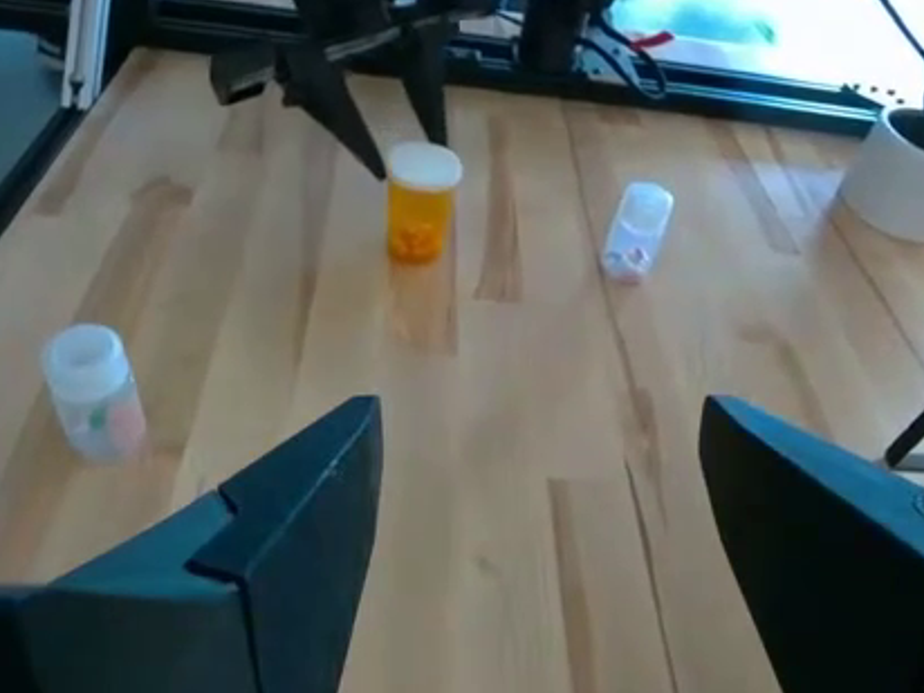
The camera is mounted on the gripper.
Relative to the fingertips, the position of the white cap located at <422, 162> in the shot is higher.
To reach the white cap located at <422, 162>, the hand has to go left.
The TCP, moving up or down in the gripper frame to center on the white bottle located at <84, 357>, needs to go 6.7 cm down.
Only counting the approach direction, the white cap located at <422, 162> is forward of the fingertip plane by 34.6 cm.
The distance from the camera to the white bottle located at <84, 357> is 30.5 cm.
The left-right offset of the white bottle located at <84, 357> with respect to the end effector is 18.3 cm to the left.
